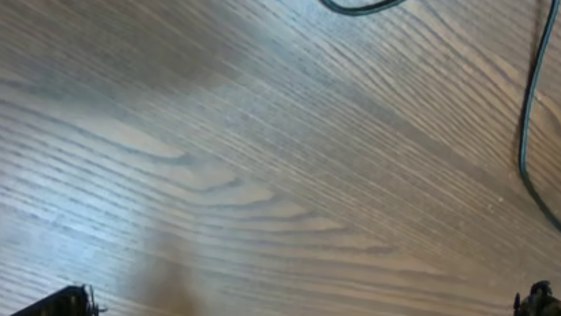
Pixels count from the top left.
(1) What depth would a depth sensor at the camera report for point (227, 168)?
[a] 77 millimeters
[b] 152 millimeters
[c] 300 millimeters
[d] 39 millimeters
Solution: c
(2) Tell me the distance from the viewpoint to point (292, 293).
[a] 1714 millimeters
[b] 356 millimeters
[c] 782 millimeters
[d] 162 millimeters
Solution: b
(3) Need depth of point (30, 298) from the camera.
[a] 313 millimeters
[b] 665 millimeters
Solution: a
